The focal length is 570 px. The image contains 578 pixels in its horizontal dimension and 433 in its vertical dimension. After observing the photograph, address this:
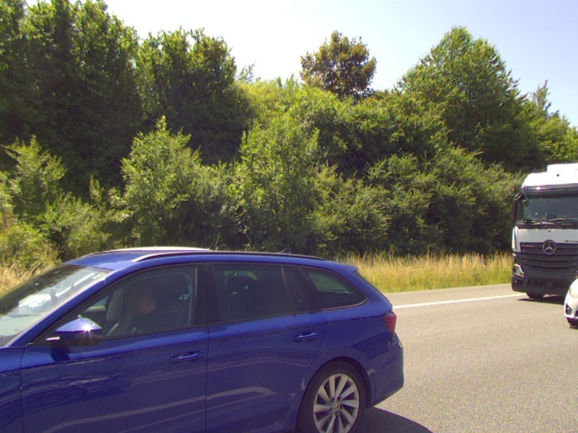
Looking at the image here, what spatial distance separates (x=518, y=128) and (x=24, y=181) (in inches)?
1121

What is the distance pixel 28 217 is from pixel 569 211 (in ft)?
54.7

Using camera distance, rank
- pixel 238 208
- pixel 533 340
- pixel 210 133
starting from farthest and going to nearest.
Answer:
1. pixel 210 133
2. pixel 238 208
3. pixel 533 340

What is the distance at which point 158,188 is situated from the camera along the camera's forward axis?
19639 millimetres

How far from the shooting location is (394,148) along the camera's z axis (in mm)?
30773

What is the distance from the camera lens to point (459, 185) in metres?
29.3

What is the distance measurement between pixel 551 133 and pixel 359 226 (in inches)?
872

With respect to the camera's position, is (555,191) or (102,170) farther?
(102,170)

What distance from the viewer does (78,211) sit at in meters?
17.7

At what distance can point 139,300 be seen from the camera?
12.9ft

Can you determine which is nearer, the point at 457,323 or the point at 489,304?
the point at 457,323

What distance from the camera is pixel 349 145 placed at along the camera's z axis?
1179 inches

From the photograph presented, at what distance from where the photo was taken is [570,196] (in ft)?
57.7

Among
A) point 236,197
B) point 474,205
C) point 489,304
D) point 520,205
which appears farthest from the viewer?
point 474,205

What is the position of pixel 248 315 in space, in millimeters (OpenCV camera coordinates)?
(-269, 632, 3710)

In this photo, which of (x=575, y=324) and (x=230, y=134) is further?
(x=230, y=134)

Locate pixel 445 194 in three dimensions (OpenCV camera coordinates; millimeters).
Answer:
(7541, -984, 27513)

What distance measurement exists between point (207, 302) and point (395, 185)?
23973 mm

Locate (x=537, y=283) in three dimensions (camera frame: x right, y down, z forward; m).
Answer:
(7.08, 1.83, 16.18)

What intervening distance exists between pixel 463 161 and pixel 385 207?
7197 mm

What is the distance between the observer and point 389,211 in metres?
26.0

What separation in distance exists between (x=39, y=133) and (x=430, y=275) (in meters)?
16.1

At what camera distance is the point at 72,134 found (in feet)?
74.3
